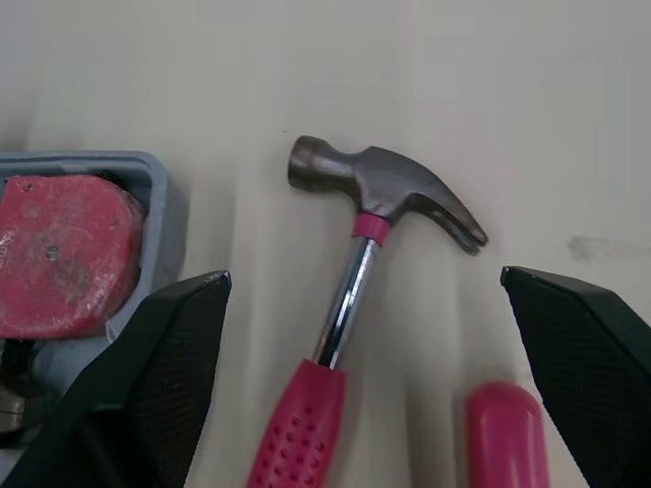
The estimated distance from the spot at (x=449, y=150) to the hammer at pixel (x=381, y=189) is 3.6 cm.
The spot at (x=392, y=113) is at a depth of 15.8 cm.
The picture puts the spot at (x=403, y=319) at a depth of 13.2 cm.
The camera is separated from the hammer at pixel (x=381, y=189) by 13.4 cm.
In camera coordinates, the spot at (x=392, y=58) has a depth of 16.6 cm.
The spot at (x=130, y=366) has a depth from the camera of 5.9 cm.
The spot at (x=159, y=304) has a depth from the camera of 7.3 cm.
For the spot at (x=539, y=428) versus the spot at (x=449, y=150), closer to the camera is the spot at (x=539, y=428).
